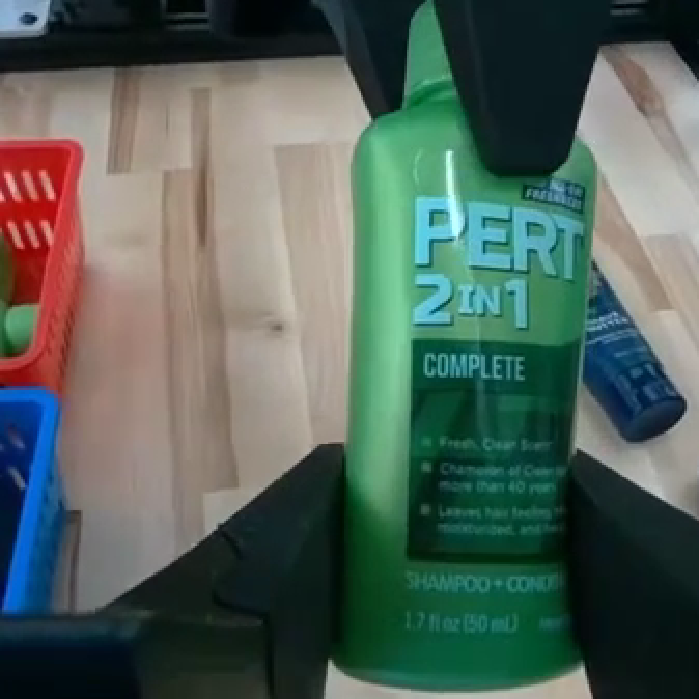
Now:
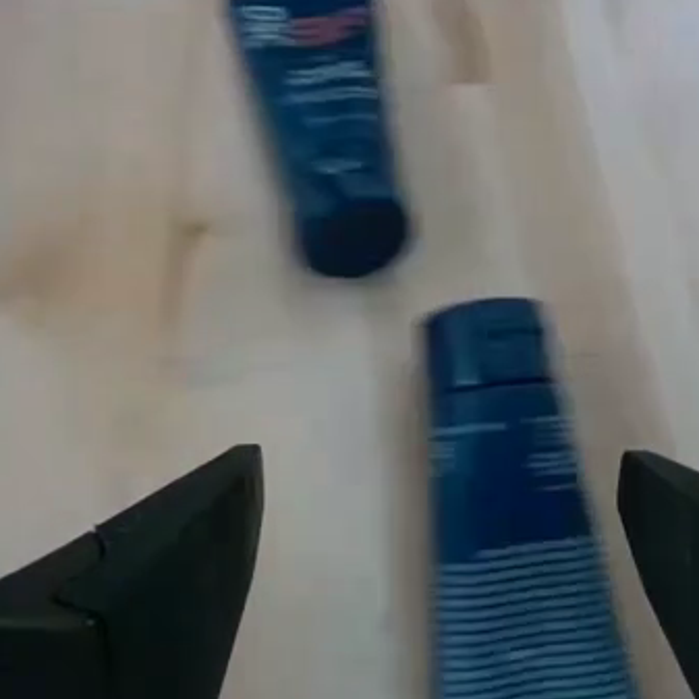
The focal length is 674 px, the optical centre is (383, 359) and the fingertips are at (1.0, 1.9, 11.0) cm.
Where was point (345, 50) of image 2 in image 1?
[603, 304]
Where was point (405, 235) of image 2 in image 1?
[683, 414]
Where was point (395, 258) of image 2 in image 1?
[672, 426]
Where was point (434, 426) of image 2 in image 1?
out of view
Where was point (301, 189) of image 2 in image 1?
[623, 395]
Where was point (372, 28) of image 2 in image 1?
[607, 286]
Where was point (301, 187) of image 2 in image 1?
[623, 394]
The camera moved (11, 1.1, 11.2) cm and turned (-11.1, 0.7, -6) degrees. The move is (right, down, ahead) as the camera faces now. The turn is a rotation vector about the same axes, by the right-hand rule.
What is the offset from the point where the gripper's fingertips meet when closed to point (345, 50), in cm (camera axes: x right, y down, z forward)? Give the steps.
Match in image 1: (603, 304)
Lens distortion: small
Without the rotation = (603, 304) rotated by (11.1, -0.7, 6) degrees = (612, 193)
Shift in x = 612 - 345 = 267 px
Pixels from centre = 612 - 383 = 229 px
Depth = (focal length * move right - pixels from centre * move ahead) / shift = (674 * 11 - 229 * 11.2) / 267 = (7414 - 2564.8) / 267 = 4849.2 / 267 = 18.2 cm
Right of the camera = (x - centre x) * depth / focal length = (345 - 383) * 18.2 / 674 = -1.0 cm
Down from the camera = (y - centre y) * depth / focal length = (50 - 359) * 18.2 / 674 = -8.3 cm
Offset = (right, down, depth) - fingertips = (-1.0, -8.3, 18.2) - (1.0, 1.9, 11.0) = (-2.0, -10.2, 7.2) cm
Is that point where the fingertips would close? no
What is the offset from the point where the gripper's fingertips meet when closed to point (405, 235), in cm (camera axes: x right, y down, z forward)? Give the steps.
Match in image 1: (683, 414)
Lens distortion: small
Without the rotation = (683, 414) rotated by (11.1, -0.7, 6) degrees = (672, 314)
Shift in x = 672 - 405 = 267 px
Pixels from centre = 672 - 383 = 289 px
Depth = (focal length * move right - pixels from centre * move ahead) / shift = (674 * 11 - 289 * 11.2) / 267 = (7414 - 3236.8) / 267 = 4177.2 / 267 = 15.6 cm
Right of the camera = (x - centre x) * depth / focal length = (405 - 383) * 15.6 / 674 = 0.5 cm
Down from the camera = (y - centre y) * depth / focal length = (235 - 359) * 15.6 / 674 = -2.9 cm
Offset = (right, down, depth) - fingertips = (0.5, -2.9, 15.6) - (1.0, 1.9, 11.0) = (-0.5, -4.8, 4.6) cm
Is that point where the fingertips would close? no
